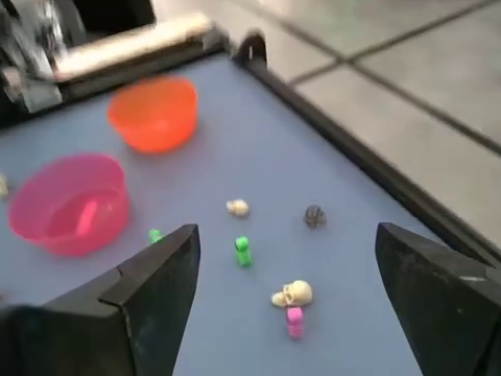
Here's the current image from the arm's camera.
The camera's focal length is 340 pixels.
Please provide the camera-relative position of the pink trinket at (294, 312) as an (x, y, z) triple in centimeters, using the convention x right, y down, z forward. -> (3.2, 9.9, 26.7)
